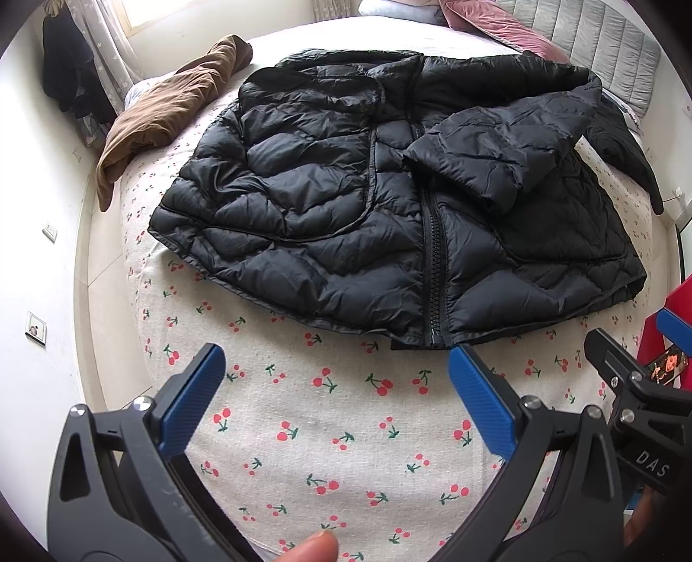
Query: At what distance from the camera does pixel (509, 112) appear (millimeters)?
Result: Approx. 232 mm
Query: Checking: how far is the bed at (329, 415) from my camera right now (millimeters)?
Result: Approx. 156 mm
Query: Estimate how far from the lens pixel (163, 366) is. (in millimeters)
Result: Approx. 174 mm
